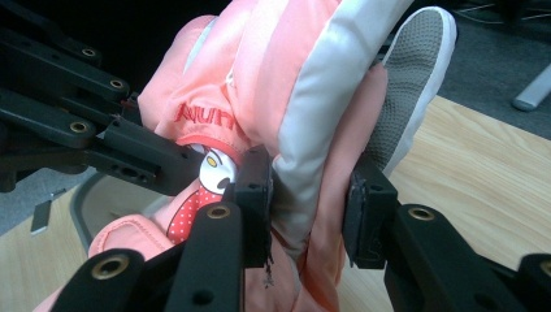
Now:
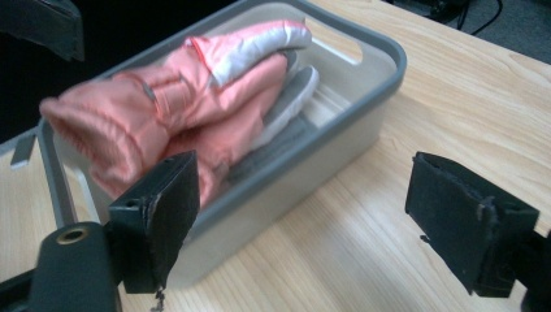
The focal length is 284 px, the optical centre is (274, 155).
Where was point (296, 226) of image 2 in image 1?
hidden
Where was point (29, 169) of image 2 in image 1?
[49, 234]
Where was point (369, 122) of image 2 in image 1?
hidden
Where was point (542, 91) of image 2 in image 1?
[478, 137]
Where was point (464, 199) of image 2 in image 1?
on the gripper
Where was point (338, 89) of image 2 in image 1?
hidden
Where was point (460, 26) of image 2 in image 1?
hidden
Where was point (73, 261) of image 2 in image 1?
on the gripper
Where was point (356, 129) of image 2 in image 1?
hidden
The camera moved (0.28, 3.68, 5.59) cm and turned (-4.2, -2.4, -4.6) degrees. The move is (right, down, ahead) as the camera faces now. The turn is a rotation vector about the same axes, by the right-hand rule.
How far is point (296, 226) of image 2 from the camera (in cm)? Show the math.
Match in image 1: hidden, so can't triangulate
Depth: about 23.9 cm
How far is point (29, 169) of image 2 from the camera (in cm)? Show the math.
Match in image 1: (49, 234)
Lens distortion: small
Corrected for the turn = (49, 234) rotated by (4.2, 2.4, 4.6) degrees = (66, 193)
Shift in x = 66 - 29 = 37 px
Pixels from centre = 66 - 274 = -208 px
Depth = (focal length * move right - pixels from centre * move ahead) / shift = (284 * 0.28 - (-208) * 5.59) / 37 = (79.52 - (-1162.72)) / 37 = 1242.24 / 37 = 33.6 cm
